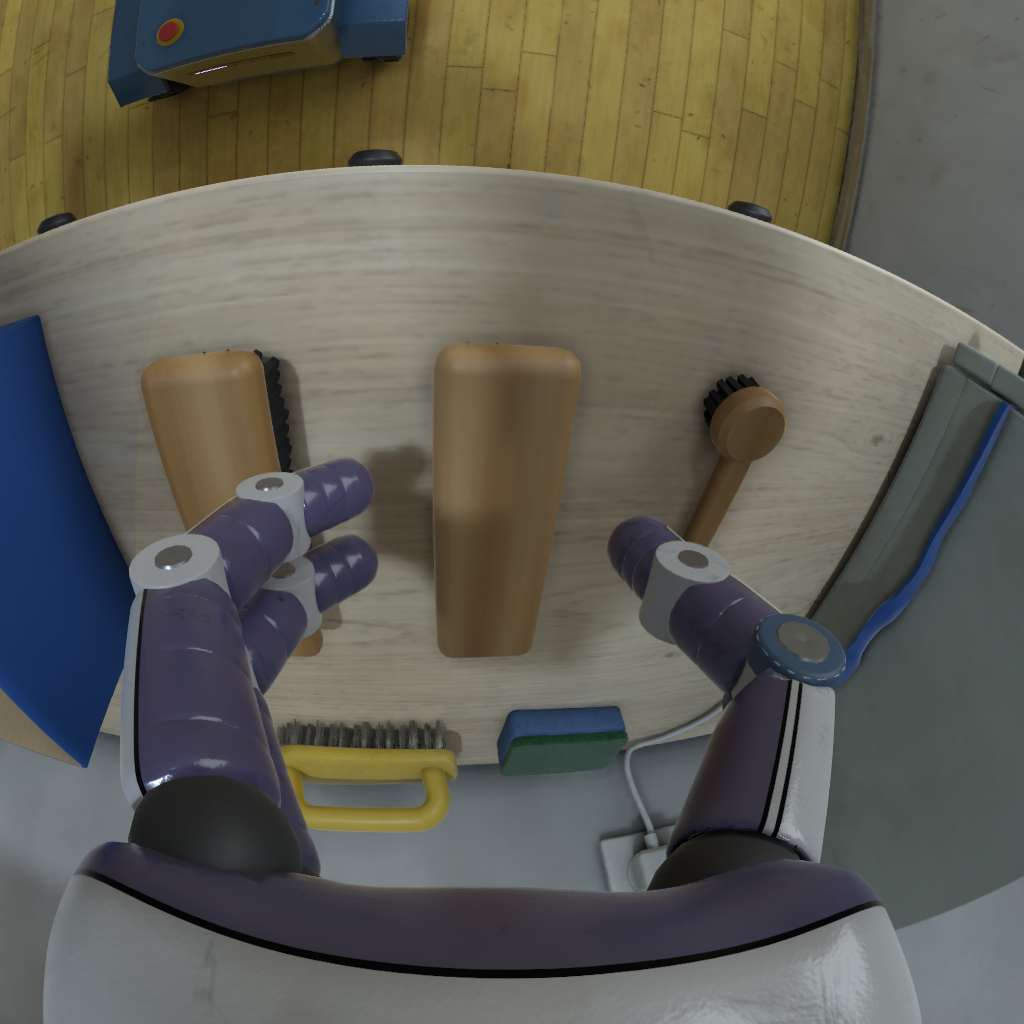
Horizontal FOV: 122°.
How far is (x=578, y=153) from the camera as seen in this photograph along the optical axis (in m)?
0.736

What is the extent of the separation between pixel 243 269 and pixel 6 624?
0.180 metres

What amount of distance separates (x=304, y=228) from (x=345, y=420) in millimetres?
81

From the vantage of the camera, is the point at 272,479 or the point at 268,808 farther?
the point at 272,479

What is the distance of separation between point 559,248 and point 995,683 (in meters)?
0.306

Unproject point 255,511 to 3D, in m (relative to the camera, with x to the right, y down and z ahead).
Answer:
(-0.051, 0.000, 0.087)

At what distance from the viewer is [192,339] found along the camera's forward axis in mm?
156

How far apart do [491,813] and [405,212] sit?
0.449 metres

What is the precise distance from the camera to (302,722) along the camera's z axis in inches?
13.14

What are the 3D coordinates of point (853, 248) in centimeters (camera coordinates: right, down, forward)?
(79.1, -61.1, 79.4)

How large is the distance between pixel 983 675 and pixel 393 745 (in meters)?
0.405

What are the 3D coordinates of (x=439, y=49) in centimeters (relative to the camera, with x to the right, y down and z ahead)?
(-13.2, -84.4, 57.7)

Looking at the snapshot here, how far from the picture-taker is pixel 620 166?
756 millimetres

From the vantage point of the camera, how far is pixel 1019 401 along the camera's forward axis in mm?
142

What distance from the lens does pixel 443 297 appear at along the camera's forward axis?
0.165 meters

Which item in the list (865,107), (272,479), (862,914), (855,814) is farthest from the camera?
(865,107)

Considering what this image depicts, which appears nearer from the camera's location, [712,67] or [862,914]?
[862,914]

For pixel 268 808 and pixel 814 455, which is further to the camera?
pixel 814 455

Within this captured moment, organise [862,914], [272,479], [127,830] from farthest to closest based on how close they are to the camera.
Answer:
[127,830] > [272,479] > [862,914]

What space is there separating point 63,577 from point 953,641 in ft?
1.554

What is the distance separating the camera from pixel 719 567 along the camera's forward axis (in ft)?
0.337

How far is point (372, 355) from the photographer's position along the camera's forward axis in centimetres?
17.5

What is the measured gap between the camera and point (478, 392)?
0.493 ft
